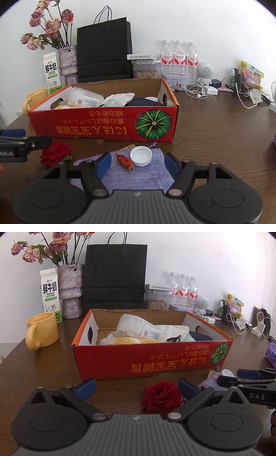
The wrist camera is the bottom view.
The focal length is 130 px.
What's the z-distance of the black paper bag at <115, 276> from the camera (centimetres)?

45.8 centimetres

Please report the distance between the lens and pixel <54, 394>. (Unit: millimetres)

78 millimetres

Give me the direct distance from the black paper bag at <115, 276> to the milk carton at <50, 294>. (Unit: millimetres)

269 millimetres

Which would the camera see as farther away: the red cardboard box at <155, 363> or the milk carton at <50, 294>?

the milk carton

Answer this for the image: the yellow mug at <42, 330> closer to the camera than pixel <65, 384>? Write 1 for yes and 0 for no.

0

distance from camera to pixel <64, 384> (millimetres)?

193 millimetres

